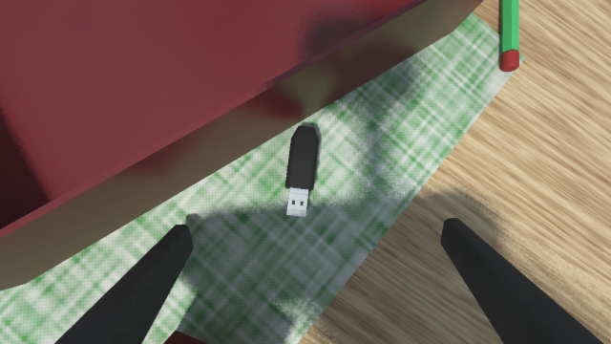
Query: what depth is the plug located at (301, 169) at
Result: Close to 11.9cm.
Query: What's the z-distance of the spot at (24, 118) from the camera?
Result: Depth: 12.0cm.
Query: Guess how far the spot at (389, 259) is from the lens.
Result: 13.0cm, roughly.
